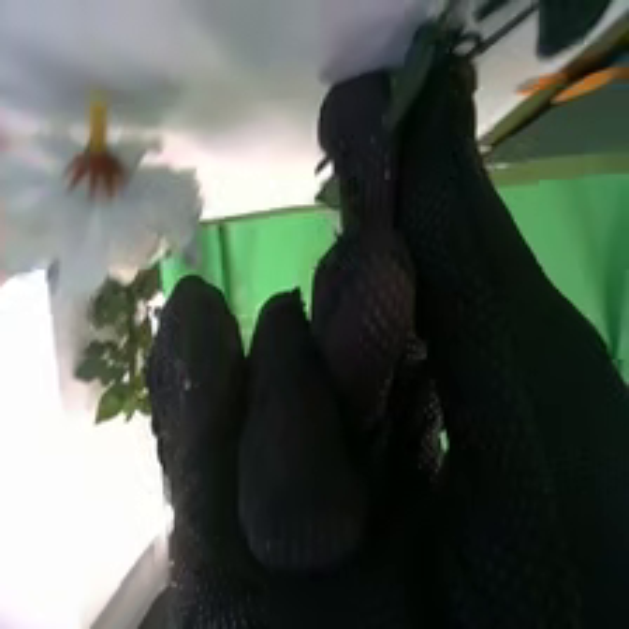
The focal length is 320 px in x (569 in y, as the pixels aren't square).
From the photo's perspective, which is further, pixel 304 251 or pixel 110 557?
pixel 110 557

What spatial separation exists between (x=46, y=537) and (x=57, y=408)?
0.55 metres

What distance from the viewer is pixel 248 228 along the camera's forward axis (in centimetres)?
126.5

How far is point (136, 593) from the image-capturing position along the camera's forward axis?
3.18 m

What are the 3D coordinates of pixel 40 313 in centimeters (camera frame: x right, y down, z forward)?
(-208.2, 0.2, 236.4)

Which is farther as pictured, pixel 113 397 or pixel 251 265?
pixel 113 397

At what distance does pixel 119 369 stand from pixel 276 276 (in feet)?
7.06

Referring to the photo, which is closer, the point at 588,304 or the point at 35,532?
the point at 588,304

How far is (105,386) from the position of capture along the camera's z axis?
2.69 metres

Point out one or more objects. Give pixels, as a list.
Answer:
- white flower (96, 181)
- green stem (416, 74)

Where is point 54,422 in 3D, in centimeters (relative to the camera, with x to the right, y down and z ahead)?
(-203.3, 47.9, 243.1)

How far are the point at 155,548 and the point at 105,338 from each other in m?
1.55

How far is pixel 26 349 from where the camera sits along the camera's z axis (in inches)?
90.21

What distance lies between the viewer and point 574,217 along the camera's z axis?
1.01m

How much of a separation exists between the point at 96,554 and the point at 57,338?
3.684ft

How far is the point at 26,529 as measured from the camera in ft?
7.60

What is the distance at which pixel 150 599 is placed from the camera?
338.4 centimetres

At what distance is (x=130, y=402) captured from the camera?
2750mm
